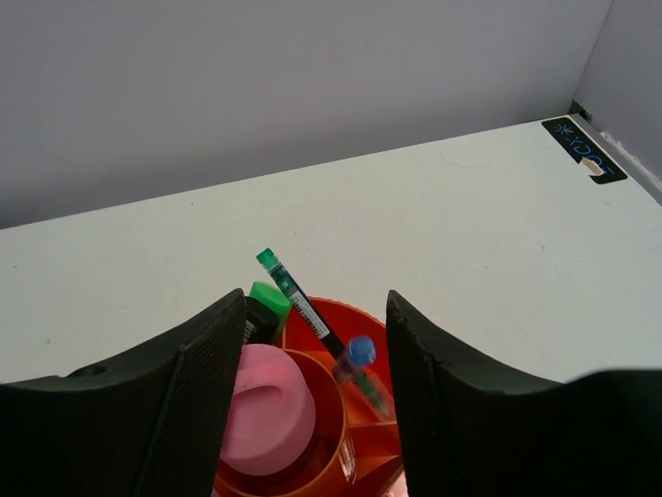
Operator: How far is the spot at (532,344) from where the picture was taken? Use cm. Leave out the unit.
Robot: 30.4
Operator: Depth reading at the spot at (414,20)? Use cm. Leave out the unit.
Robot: 39.2
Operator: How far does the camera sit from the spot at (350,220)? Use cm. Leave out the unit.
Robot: 39.7
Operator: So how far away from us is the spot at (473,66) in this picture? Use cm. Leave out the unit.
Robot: 44.3
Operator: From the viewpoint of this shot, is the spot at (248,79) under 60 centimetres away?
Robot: yes
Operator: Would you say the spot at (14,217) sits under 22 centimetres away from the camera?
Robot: no
